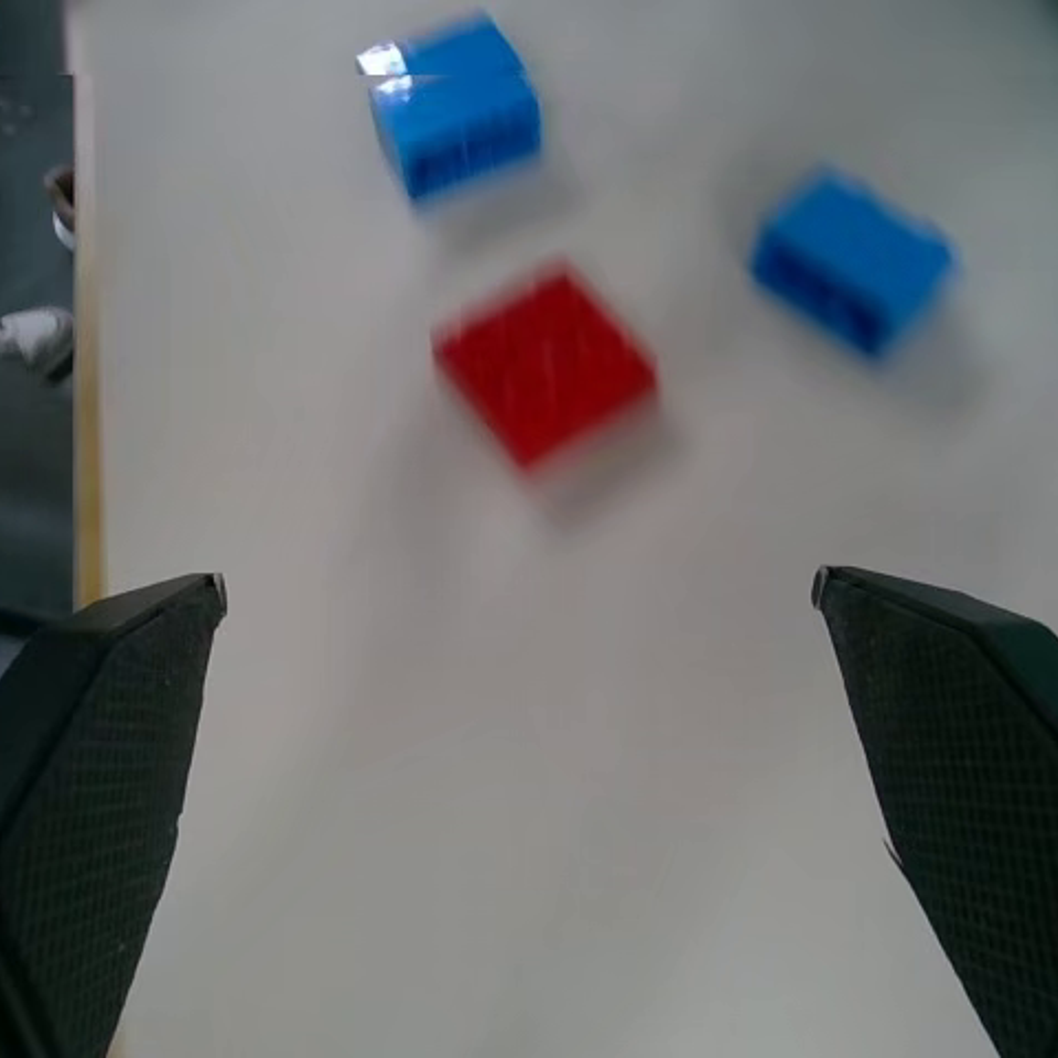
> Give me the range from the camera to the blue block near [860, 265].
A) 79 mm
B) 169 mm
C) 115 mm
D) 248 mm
B
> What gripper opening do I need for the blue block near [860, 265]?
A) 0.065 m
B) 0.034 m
B
